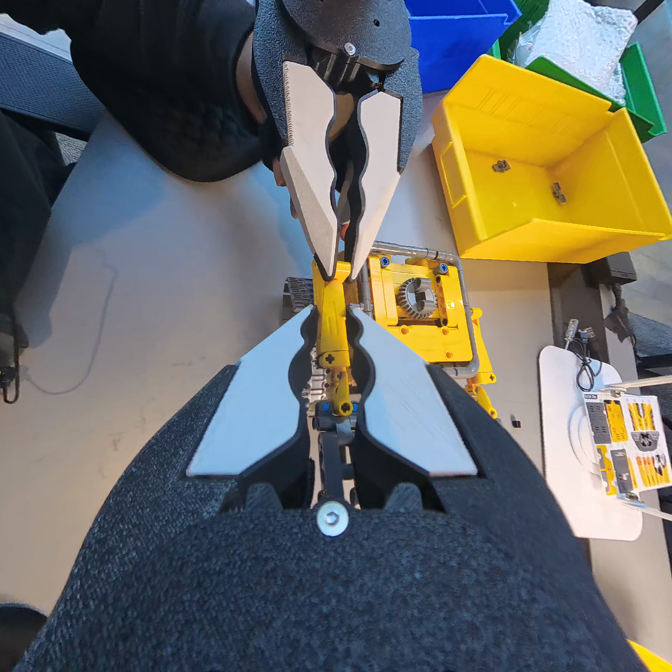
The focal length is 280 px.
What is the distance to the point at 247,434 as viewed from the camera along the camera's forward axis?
0.234 ft

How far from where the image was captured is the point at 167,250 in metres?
0.26

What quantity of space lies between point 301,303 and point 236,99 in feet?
0.53

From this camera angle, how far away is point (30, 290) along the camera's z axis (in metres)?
0.22

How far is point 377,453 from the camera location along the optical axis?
2.74 inches

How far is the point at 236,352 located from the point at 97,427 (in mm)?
112

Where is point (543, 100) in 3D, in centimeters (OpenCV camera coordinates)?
(27.8, -31.6, 37.8)

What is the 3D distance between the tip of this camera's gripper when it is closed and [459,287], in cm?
10.7

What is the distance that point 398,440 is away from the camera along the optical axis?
70 millimetres

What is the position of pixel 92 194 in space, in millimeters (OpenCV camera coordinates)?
(-212, -124, 246)

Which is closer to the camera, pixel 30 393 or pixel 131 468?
pixel 131 468

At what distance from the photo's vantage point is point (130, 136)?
269mm

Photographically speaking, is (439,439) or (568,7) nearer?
(439,439)

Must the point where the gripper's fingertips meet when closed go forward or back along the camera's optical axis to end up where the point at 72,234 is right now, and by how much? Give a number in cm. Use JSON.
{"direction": "forward", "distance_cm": 8.1}

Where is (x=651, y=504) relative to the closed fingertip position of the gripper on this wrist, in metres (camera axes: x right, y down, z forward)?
(0.431, 0.244, 0.232)

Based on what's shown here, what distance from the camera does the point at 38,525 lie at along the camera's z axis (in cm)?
18.8

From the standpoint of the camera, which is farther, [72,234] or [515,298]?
[515,298]

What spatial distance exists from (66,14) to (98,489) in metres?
0.36

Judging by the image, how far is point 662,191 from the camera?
89.69 inches

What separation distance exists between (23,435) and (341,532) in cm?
26.3

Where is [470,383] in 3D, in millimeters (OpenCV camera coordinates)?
(98, 34, 206)

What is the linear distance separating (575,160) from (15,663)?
0.81 metres

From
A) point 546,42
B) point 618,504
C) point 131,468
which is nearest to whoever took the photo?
point 131,468

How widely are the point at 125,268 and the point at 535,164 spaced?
620mm

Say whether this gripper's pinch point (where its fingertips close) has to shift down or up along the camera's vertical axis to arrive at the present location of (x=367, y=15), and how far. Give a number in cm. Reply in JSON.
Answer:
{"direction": "up", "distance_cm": 14.8}

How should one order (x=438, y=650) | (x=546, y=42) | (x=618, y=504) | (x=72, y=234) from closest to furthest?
(x=438, y=650)
(x=72, y=234)
(x=618, y=504)
(x=546, y=42)

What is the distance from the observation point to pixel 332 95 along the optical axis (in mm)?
141
